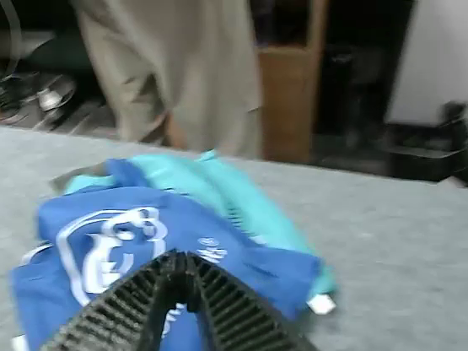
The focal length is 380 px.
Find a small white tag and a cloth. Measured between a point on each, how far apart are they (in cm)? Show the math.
Small white tag: pixel (321, 304), depth: about 35.6 cm
Cloth: pixel (100, 234), depth: about 38.0 cm
Gap across the image: about 22.1 cm
Depth gap = 38.0 - 35.6 = 2.4 cm
Total distance = sqrt(gap across the image^2 + depth gap^2) = sqrt(22.1^2 + 2.4^2) = 22.2 cm
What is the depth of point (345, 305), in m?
0.355
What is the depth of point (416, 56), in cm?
117.9
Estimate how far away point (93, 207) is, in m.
0.398
